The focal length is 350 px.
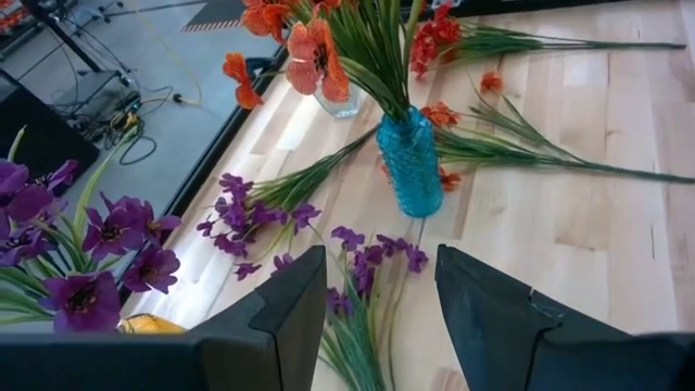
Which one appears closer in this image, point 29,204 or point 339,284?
point 29,204

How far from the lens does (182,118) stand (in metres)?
2.40

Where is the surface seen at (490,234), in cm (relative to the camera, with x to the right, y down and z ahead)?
(14.8, 3.7, 37.3)

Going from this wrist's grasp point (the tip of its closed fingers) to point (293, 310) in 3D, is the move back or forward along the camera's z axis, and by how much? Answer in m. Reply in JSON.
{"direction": "back", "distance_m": 0.043}

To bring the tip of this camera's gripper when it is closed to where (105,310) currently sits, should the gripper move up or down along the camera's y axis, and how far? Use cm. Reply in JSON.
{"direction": "down", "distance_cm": 3.4}

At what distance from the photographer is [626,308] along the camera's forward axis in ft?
0.97

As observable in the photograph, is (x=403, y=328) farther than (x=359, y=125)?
No

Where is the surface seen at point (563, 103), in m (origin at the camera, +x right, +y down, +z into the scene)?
(0.269, -0.121, 0.442)

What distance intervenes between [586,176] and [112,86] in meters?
3.57

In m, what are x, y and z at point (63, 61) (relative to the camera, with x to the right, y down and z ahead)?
(-2.799, -1.340, 3.391)

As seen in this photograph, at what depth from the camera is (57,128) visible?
218.7 cm

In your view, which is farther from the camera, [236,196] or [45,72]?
[45,72]

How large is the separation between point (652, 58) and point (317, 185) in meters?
0.46

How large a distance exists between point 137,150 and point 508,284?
8.922ft

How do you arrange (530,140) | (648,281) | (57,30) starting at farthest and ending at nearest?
(57,30) > (530,140) > (648,281)

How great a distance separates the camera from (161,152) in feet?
7.34

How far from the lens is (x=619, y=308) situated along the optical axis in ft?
0.98

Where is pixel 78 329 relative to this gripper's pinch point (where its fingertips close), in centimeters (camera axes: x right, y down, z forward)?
(-13.3, 4.0, 4.8)

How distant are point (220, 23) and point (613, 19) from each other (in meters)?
3.33

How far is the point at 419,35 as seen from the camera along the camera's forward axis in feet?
1.79

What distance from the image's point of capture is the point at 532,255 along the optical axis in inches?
13.61

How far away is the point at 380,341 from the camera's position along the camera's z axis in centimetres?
34.1

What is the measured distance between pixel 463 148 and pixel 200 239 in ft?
1.23

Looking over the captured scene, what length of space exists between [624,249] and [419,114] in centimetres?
22.9

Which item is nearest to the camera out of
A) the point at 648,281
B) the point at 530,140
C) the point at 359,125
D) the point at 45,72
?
the point at 648,281

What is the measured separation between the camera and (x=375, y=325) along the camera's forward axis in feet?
1.15

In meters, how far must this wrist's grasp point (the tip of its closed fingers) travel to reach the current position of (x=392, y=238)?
0.30
